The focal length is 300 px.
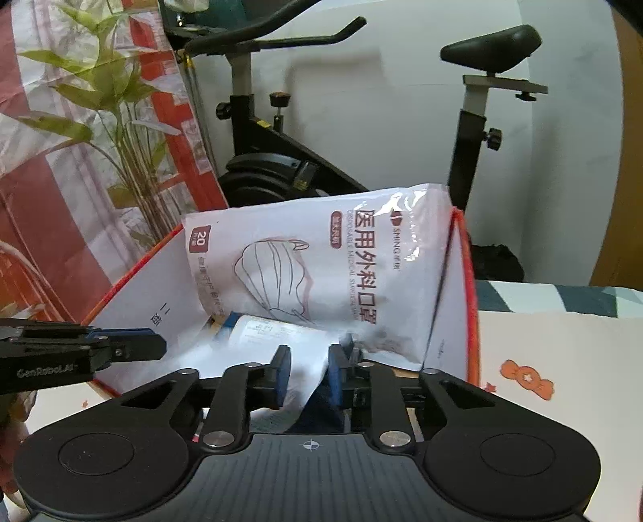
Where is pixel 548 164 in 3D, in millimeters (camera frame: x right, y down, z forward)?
(671, -325, 585)

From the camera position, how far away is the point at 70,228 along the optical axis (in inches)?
16.39

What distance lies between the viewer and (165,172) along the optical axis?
0.599 metres

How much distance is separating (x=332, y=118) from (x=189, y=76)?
58.5 cm

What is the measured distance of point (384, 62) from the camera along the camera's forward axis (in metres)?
0.719

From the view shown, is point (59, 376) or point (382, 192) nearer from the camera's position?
point (59, 376)

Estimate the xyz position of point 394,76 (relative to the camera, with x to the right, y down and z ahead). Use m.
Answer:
(0.268, -0.628, 0.737)

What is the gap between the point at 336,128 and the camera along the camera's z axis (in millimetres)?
921

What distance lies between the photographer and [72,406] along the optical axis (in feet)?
0.987

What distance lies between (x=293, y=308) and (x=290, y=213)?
89mm

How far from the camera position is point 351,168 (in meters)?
0.992

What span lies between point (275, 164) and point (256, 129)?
11.2 centimetres

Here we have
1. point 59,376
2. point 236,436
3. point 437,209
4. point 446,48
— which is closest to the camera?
point 236,436

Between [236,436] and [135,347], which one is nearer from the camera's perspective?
[236,436]

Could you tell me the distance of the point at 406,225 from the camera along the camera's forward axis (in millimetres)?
218

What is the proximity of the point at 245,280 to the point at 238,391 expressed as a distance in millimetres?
227

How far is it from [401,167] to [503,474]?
1.008m

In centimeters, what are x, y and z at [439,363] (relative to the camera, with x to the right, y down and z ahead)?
(9.3, 5.8, 19.2)

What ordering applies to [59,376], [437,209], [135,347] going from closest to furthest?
[59,376], [135,347], [437,209]

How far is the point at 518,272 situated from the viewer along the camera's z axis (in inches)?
33.34

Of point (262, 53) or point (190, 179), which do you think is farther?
point (262, 53)

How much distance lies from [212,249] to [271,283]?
72 millimetres

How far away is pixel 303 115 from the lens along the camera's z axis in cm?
93.3
